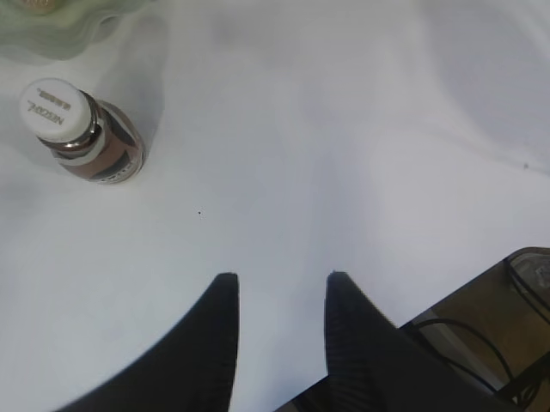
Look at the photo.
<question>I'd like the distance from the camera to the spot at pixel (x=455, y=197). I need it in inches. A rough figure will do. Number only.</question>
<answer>17</answer>
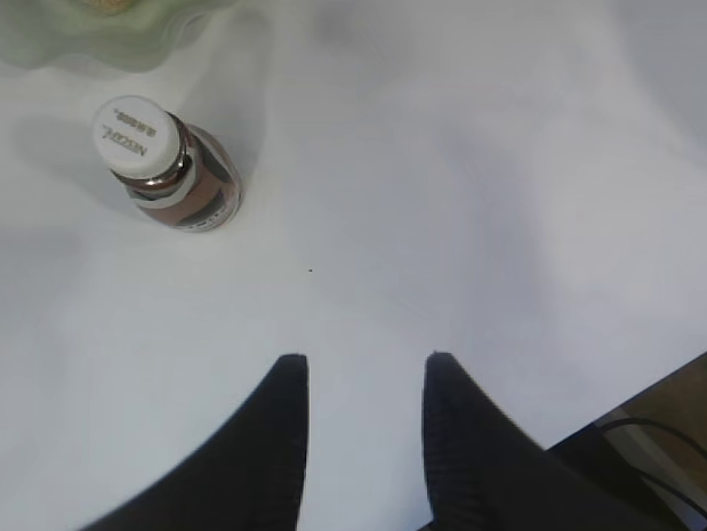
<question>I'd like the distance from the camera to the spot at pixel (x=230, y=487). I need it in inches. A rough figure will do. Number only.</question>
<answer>3</answer>
